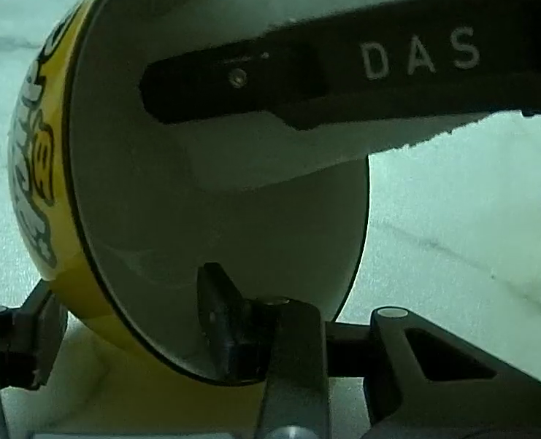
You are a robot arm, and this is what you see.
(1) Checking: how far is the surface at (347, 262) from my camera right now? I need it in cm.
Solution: 16.3
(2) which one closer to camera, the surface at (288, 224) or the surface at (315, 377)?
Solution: surface at (315, 377)
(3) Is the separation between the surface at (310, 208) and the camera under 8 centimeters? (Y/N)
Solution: N
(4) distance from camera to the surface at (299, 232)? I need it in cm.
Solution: 15.4
